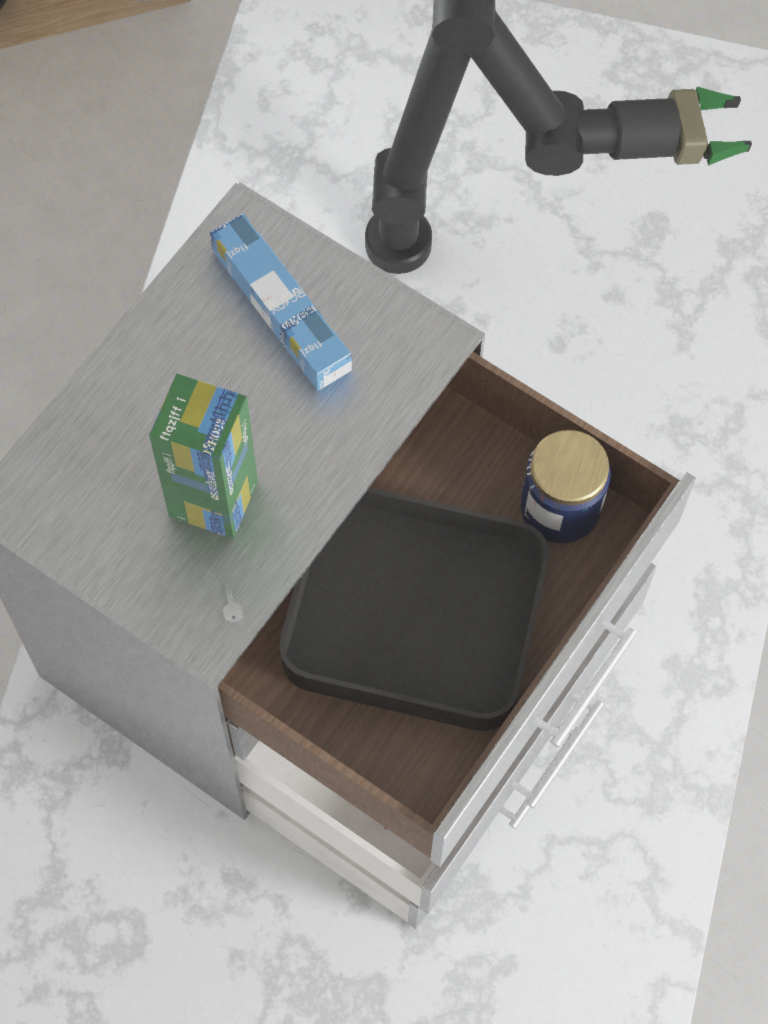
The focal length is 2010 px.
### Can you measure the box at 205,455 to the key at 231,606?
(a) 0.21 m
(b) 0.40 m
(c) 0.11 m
(a)

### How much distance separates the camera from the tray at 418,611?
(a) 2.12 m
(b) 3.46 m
(a)

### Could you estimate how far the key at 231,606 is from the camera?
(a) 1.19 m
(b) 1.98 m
(b)

